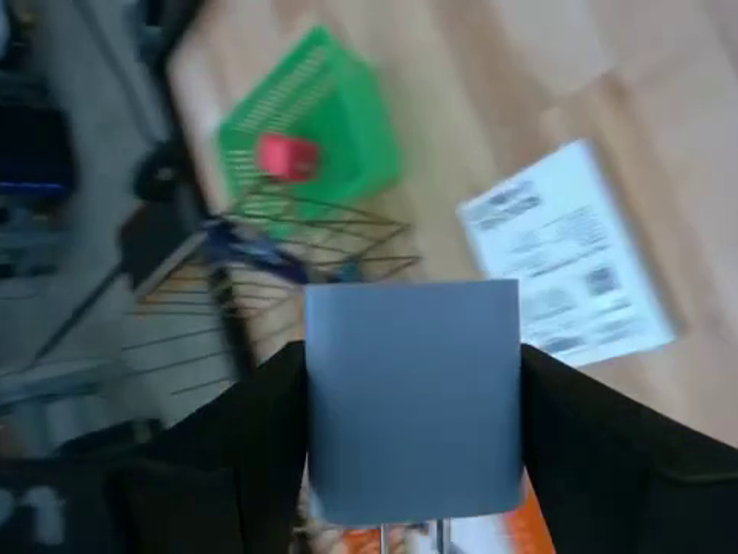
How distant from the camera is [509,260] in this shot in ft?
1.00

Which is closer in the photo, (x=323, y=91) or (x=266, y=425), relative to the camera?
(x=266, y=425)

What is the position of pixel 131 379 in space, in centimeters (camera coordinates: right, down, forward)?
(-136.1, 58.6, 283.6)

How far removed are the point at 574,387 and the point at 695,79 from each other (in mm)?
236

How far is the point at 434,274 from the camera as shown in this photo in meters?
0.36

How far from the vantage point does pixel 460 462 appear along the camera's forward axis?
0.09 metres

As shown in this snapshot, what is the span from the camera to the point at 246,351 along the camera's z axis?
0.53 metres

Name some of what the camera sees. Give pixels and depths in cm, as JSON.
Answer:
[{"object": "blue-grey block", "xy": [411, 396], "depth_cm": 9.0}, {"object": "white printed card", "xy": [569, 276], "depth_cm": 28.2}]

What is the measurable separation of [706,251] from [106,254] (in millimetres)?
3134

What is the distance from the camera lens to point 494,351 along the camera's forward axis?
91 mm

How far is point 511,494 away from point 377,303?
0.04m

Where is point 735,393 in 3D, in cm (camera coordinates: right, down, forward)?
(18.6, 5.9, 24.9)

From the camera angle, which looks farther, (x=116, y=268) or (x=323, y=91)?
(x=116, y=268)

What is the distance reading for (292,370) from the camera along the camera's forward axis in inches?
3.53

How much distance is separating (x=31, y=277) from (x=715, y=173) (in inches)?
177.05

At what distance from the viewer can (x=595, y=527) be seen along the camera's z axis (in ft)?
0.24

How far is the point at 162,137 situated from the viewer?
0.57m

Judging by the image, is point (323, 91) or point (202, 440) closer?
point (202, 440)
